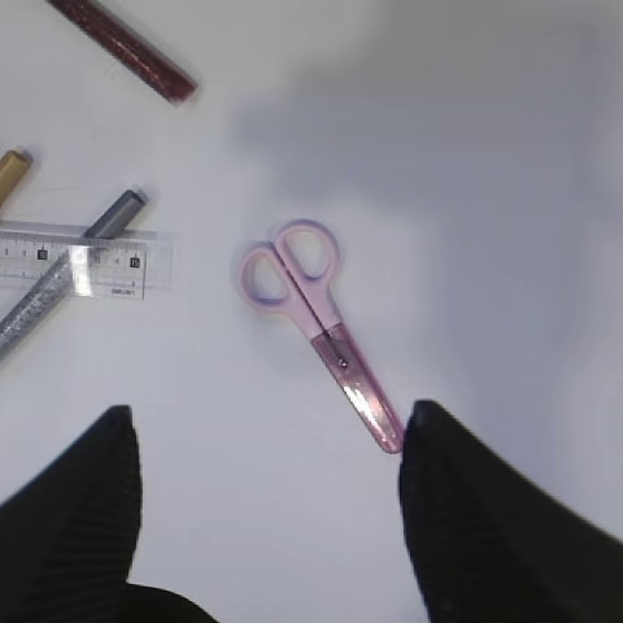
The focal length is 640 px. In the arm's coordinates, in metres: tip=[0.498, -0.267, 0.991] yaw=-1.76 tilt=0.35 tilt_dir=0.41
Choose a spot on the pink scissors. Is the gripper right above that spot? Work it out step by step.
Pink scissors: pixel (316, 312)
Going straight down, the gripper lands at: (340, 283)
Error right in the picture ≈ -0.011 m
Error up in the picture ≈ -0.013 m
Picture right, in the arm's axes = (cos(yaw), sin(yaw)) = (cos(-1.76), sin(-1.76)) = (-0.188, -0.982)
Picture up, in the arm's axes = (-sin(yaw), cos(yaw)) = (0.982, -0.188)
Move = error right × picture right + error up × picture up = -0.011 × (-0.188, -0.982) + (-0.013) × (0.982, -0.188) = (-0.011, 0.013) m
New position = tip + move = (0.498, -0.267) + (-0.011, 0.013) = (0.487, -0.254) m
Distance to move = √((-0.011)² + 0.013²) = 0.017 m
Lined up (within 0.02 m)? 0.017 < 0.02, so yes
